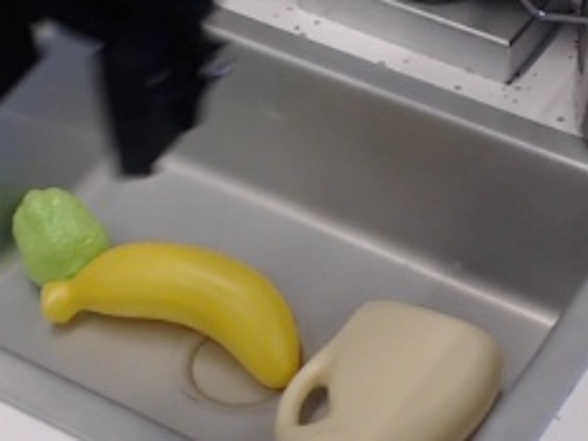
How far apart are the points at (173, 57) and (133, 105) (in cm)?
1.7
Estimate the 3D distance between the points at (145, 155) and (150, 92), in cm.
2.7
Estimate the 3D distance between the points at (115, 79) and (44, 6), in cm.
3.0
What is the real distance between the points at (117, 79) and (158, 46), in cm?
1.4
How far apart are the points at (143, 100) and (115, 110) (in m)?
0.013
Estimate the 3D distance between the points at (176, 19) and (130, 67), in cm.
1.6
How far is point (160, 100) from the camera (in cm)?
37.7
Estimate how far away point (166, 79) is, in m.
0.375
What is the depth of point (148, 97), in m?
0.372
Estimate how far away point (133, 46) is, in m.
0.362
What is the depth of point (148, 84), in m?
0.368
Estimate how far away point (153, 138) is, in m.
0.387
